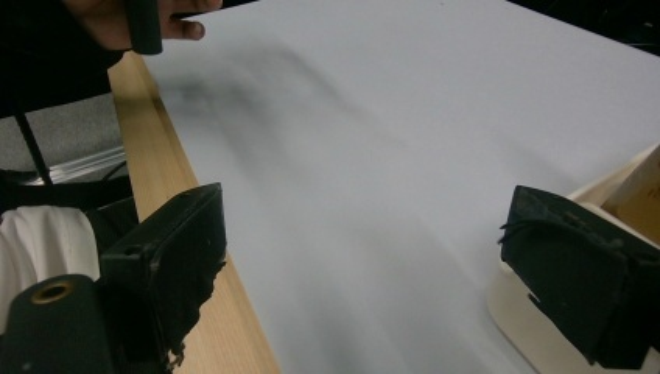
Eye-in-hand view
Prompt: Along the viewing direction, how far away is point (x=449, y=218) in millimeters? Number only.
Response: 246

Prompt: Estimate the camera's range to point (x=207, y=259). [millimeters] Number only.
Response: 79

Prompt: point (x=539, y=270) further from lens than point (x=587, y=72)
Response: no

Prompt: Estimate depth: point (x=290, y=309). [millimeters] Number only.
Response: 208

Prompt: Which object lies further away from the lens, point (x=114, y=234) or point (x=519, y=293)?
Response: point (x=114, y=234)

